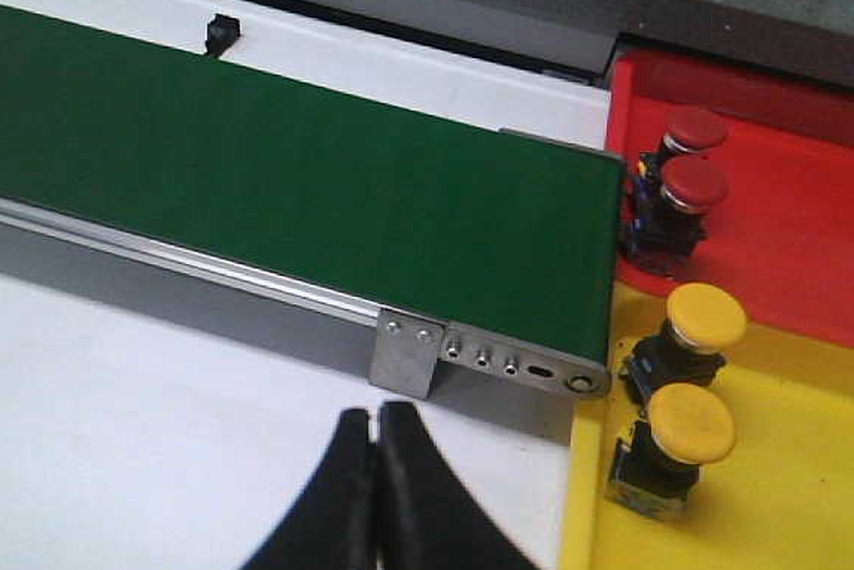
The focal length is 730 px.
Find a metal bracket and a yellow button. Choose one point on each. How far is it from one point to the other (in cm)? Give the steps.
Metal bracket: at (409, 339), depth ≈ 36.2 cm
Yellow button: at (693, 424), depth ≈ 31.8 cm
Difference in the image plane ≈ 12.4 cm
Depth difference = 36.2 - 31.8 = 4.4 cm
Distance = √(difference in the image plane² + depth difference²) = √(12.4² + 4.4²) = 13.2 cm
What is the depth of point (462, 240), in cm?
38.5
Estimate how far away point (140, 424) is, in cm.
38.0
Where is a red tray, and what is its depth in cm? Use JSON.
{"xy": [780, 245], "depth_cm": 49.6}
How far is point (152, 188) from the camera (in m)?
0.390
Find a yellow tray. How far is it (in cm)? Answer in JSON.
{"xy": [756, 561], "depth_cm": 35.6}
